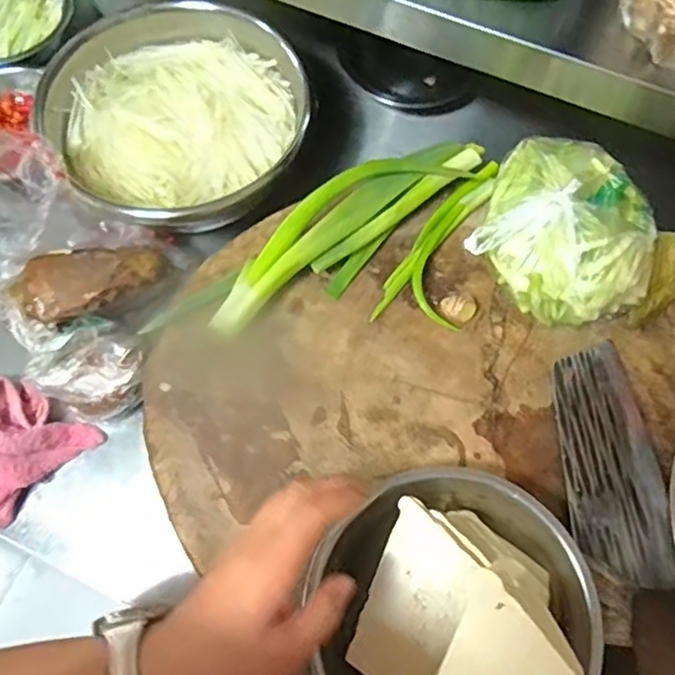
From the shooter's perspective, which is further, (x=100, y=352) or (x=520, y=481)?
(x=100, y=352)

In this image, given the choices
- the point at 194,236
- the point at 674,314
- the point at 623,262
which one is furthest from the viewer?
the point at 194,236

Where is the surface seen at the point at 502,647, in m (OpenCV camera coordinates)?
(0.088, 0.164, 0.341)

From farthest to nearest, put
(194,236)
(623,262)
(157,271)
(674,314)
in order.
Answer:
(194,236) → (157,271) → (674,314) → (623,262)

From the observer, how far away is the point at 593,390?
506 millimetres

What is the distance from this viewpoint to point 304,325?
531 mm

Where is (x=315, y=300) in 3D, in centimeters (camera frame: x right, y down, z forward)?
(-1.8, -3.2, 54.0)

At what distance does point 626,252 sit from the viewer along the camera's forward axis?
484mm

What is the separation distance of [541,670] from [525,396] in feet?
0.73

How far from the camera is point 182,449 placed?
1.634 feet

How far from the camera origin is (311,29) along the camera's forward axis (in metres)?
0.71

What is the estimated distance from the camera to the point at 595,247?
48.2cm

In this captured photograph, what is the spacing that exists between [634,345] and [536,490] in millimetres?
150

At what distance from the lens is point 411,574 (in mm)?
414

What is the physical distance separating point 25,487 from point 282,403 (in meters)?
0.25

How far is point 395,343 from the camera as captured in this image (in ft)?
1.74

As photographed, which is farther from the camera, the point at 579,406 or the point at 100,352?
the point at 100,352

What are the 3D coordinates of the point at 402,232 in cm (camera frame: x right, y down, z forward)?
(5.7, -9.3, 56.2)

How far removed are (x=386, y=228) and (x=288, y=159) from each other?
0.13m

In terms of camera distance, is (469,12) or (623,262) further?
(469,12)

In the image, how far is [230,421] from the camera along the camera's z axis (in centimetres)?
50.9

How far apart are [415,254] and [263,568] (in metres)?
0.30

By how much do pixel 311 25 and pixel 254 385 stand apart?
1.428ft
